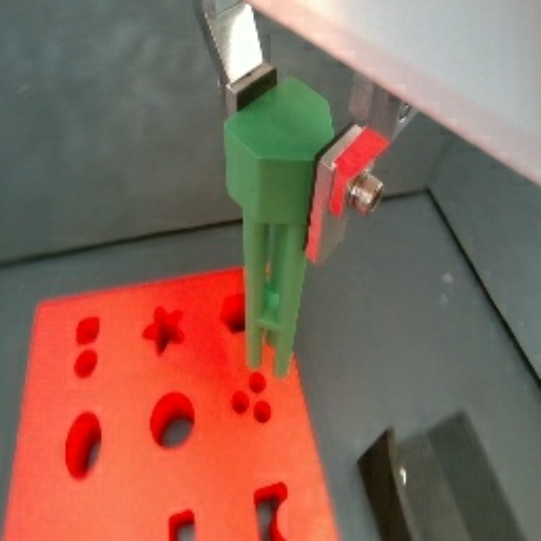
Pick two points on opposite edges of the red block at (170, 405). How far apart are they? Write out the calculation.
Real span ≈ 23.0 cm
Edges: (24, 405), (305, 405)
Span in the image = 305 - 24 = 281 px
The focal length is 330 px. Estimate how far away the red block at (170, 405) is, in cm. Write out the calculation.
Distance = focal length × real span / span in the image = 330 × 23.0 / 281 = 27.0 cm
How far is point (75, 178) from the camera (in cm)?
37.9
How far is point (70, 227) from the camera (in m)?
0.387
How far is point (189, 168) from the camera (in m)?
0.409
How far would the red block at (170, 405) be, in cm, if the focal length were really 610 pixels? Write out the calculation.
Distance = focal length × real span / span in the image = 610 × 23.0 / 281 = 49.9 cm
